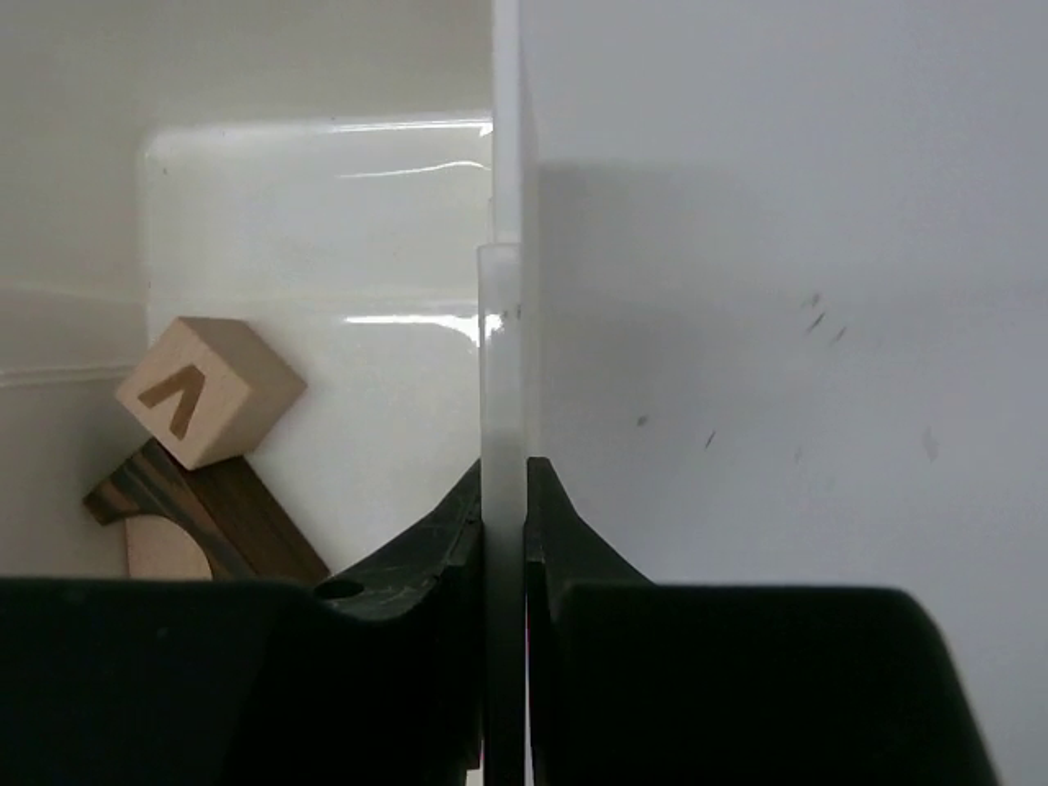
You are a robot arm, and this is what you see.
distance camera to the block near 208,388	183mm.
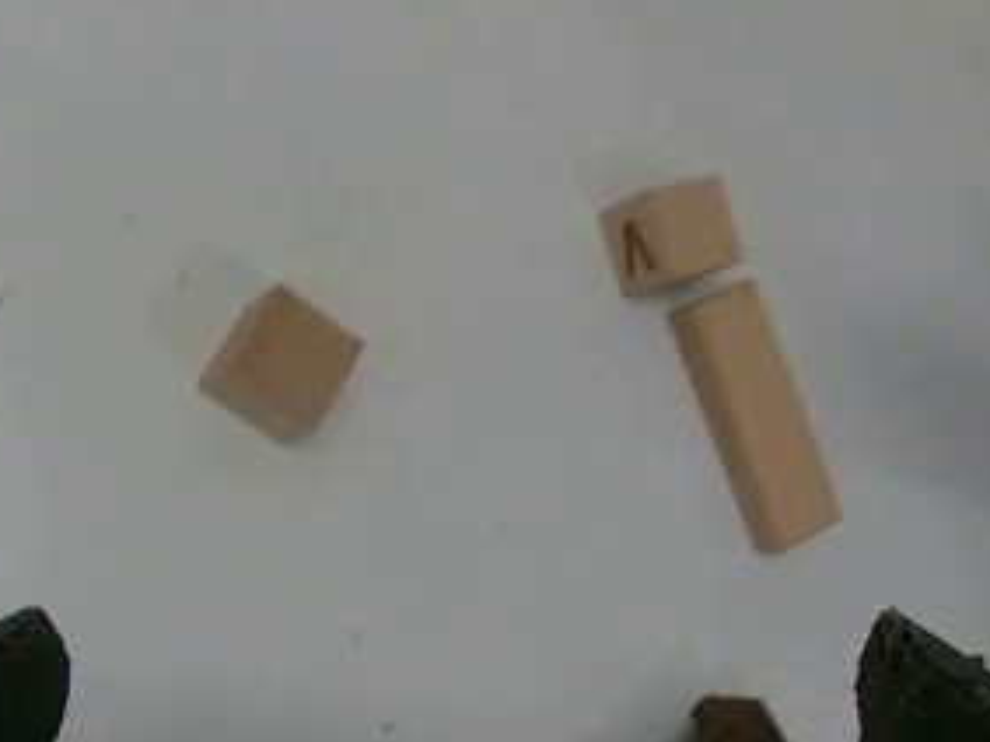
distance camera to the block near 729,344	460mm.
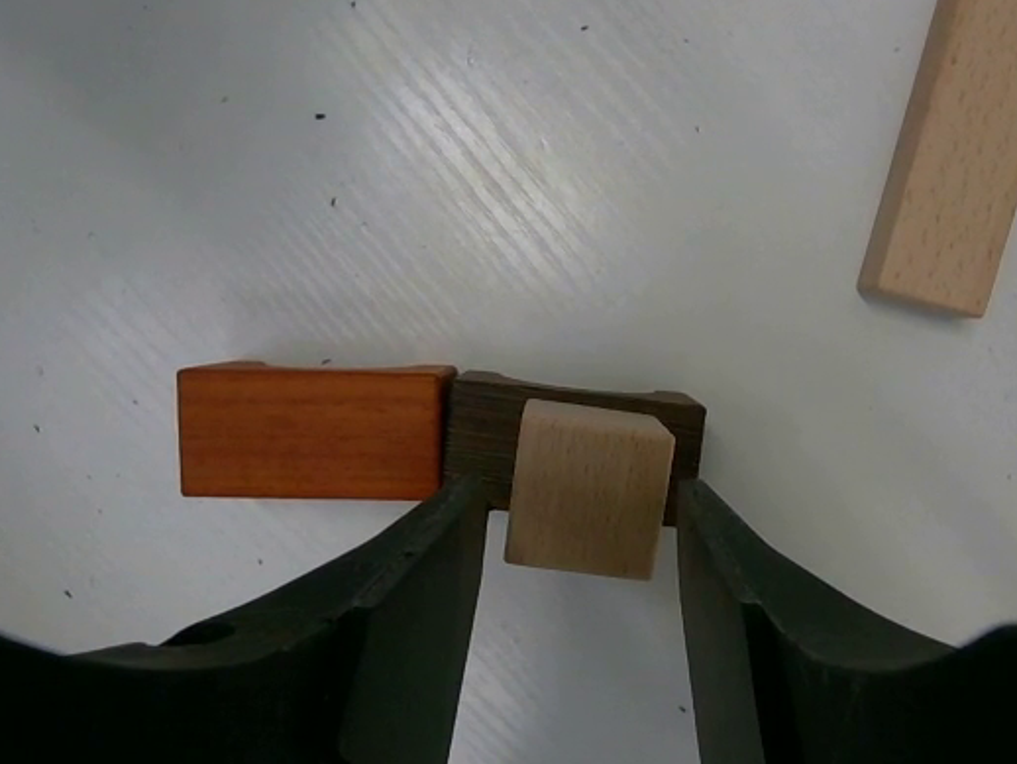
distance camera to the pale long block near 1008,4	187mm.
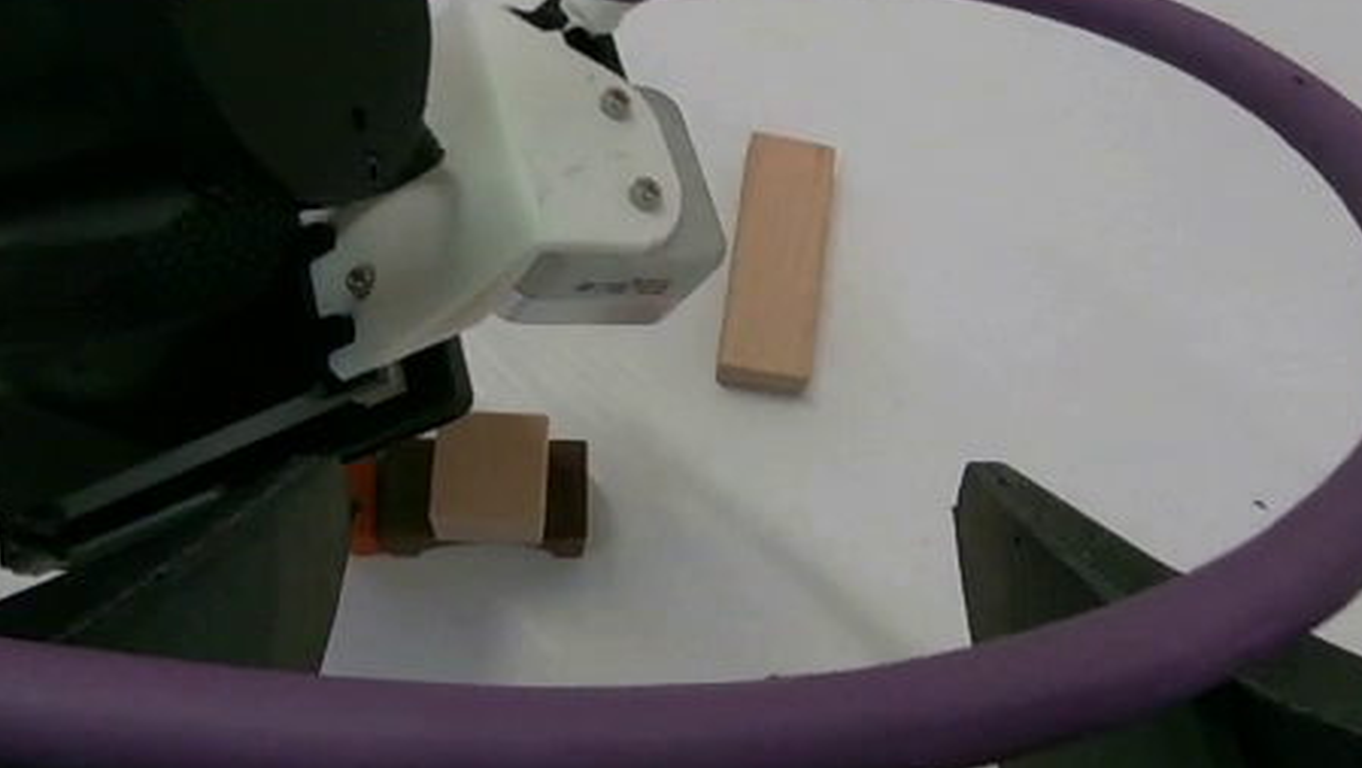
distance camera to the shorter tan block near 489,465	317mm.
